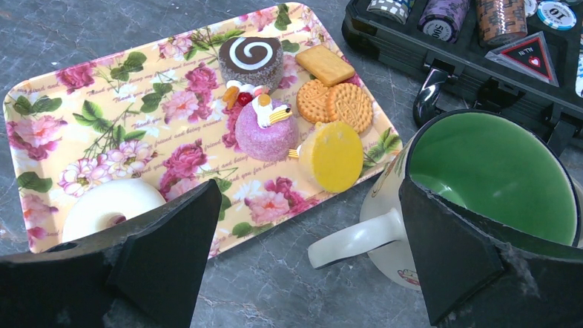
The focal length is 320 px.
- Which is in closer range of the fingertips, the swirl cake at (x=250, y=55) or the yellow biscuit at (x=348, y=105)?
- The yellow biscuit.
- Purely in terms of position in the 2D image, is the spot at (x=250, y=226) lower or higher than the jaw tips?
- Lower.
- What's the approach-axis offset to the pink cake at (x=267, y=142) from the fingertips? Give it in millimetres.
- About 89 mm.
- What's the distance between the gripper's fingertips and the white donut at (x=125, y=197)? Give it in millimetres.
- About 153 mm.
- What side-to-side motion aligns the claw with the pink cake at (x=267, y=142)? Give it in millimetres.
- Left: 36 mm.
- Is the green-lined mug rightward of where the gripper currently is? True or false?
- True.
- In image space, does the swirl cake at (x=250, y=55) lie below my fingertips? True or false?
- False.
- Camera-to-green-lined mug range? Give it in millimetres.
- About 232 mm.
